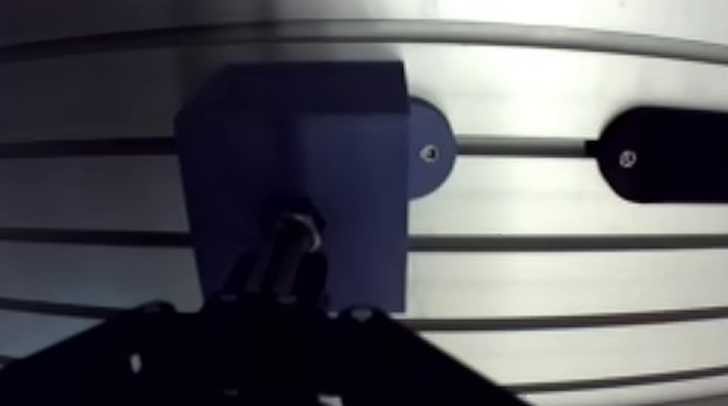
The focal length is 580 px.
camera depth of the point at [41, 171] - 26 cm
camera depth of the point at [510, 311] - 29 cm
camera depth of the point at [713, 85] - 23 cm
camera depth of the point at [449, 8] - 22 cm
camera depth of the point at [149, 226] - 28 cm
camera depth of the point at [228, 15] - 23 cm
